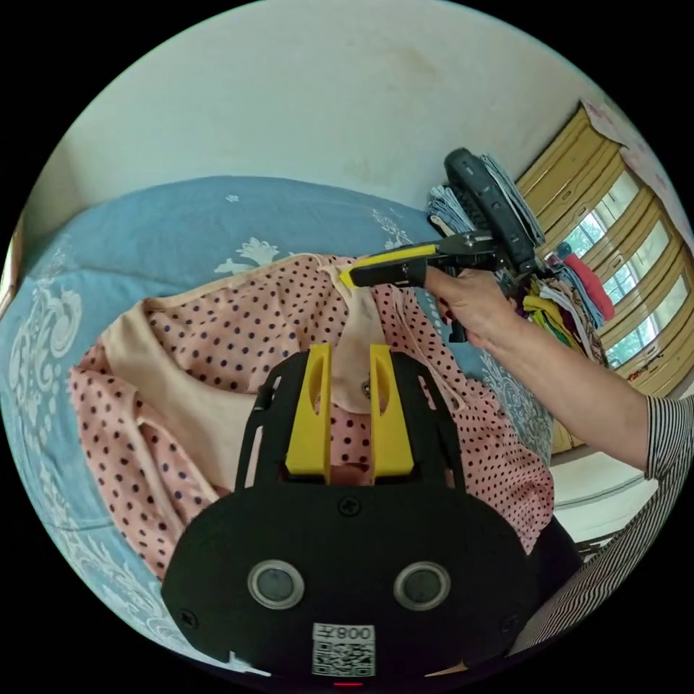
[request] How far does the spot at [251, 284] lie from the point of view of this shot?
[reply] 19.4 cm
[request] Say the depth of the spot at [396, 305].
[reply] 27.4 cm
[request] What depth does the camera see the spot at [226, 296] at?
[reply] 17.5 cm
